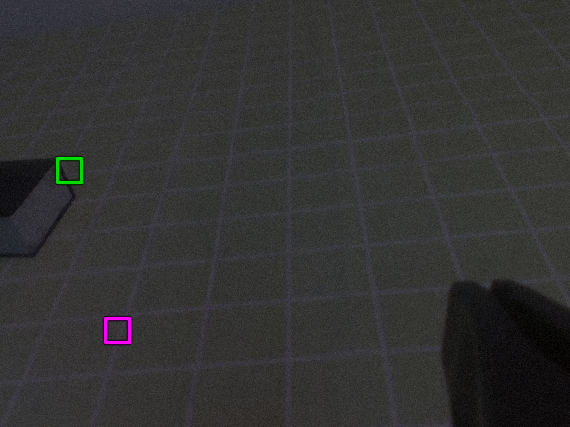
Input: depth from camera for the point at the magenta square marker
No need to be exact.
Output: The camera is separated from the point at the magenta square marker by 31 cm.
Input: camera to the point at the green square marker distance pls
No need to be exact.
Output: Measured from the camera, the point at the green square marker is 46 cm away.
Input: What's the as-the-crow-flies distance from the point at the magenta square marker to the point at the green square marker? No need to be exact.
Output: Between the point at the magenta square marker and the point at the green square marker, the distance is 20 cm.
